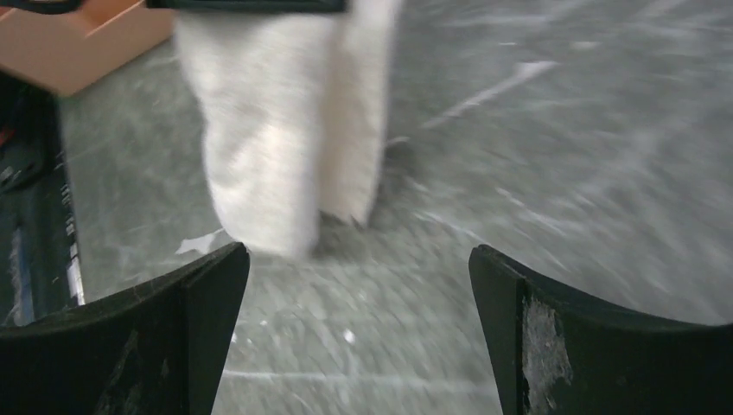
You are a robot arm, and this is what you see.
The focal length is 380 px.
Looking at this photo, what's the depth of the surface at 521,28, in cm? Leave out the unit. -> 27.2
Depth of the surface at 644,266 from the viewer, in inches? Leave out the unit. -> 8.7
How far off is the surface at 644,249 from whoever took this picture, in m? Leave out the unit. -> 0.224
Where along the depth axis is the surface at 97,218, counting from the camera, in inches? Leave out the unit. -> 13.7
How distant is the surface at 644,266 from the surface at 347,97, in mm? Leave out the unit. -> 203
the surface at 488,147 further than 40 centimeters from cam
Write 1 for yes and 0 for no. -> 0
